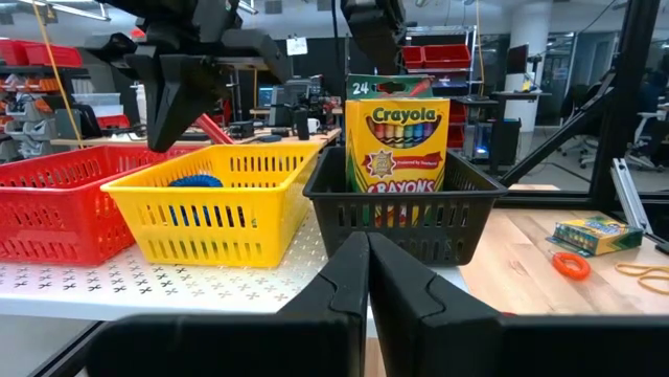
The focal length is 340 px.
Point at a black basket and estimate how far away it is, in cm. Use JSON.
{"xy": [440, 237], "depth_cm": 20.0}
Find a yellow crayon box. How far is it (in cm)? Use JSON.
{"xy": [398, 126], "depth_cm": 24.0}
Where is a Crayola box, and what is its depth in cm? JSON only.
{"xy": [602, 236], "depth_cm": 51.0}
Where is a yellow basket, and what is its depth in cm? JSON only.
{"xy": [228, 225], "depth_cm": 20.0}
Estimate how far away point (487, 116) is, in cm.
376.1
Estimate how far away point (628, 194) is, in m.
0.613
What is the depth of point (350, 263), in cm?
8.2
